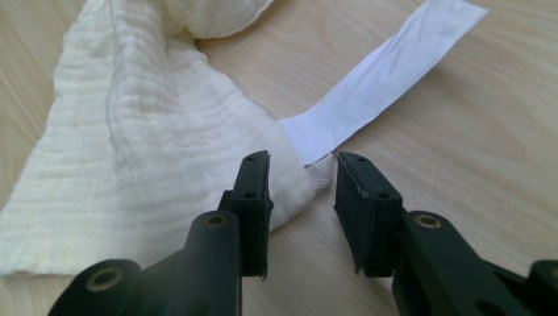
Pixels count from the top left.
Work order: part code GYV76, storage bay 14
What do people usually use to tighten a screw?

A screwdriver

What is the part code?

GYV76

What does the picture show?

A black two-fingered gripper is positioned near the corner of a cream, crinkled cloth with a white strip beside it, on a light wood-look surface.

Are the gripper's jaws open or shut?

Open

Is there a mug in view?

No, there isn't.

Taking depth into account, what's the distance between the label at pixel (382, 79) and point (20, 83) (centimetres)? Round it.

23 centimetres

how far away is the label at pixel (382, 79) from the camera in this shot
Give it in centimetres. Round it.

12 centimetres

